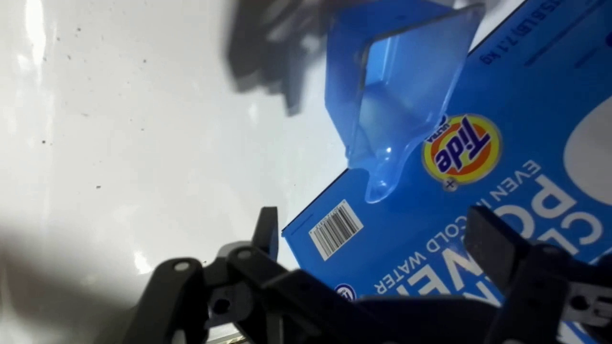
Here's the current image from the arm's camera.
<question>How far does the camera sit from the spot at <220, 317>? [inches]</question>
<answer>4.5 in.</answer>
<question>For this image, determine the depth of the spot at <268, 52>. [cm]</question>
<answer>16.9 cm.</answer>
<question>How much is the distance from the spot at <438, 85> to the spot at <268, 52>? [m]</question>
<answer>0.092 m.</answer>
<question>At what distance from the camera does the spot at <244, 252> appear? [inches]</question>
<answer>4.5 in.</answer>
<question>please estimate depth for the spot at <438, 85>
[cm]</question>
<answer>18.8 cm.</answer>
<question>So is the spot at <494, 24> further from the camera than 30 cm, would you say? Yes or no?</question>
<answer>No.</answer>
